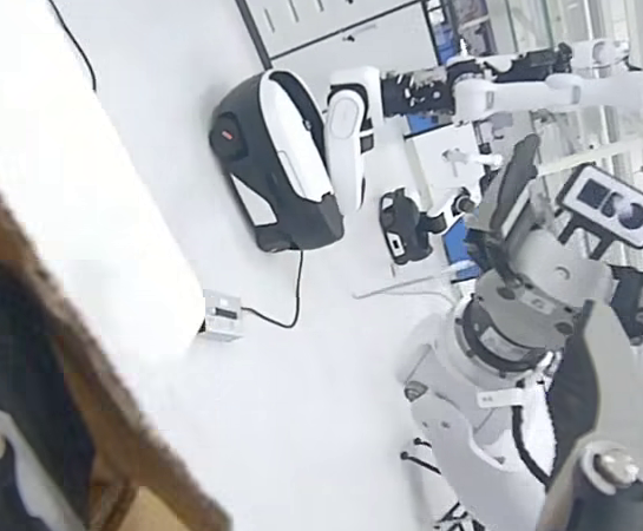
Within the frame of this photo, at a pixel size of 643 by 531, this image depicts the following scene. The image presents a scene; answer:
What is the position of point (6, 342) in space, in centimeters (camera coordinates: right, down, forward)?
(-5.4, 1.3, 9.3)

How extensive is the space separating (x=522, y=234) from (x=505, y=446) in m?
0.201

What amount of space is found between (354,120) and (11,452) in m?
2.172

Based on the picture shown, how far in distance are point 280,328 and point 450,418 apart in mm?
1930

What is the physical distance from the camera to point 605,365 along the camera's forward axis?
0.102 metres

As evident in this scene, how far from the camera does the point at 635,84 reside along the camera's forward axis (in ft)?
5.743

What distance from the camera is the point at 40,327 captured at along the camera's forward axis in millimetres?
107

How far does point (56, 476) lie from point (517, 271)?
29.1cm

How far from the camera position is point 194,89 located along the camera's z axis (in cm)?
213.1

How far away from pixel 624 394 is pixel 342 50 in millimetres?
2947

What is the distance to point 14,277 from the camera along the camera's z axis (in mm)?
106

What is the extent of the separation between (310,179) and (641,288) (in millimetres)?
1923

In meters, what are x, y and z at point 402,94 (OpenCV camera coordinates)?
(0.304, -0.635, 2.126)

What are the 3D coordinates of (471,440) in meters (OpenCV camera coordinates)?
(0.118, 0.138, 0.443)

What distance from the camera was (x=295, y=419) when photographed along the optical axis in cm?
228.0

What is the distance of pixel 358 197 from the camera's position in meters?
2.364

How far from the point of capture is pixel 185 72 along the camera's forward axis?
2.090 metres

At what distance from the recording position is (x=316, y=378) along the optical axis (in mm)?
2568
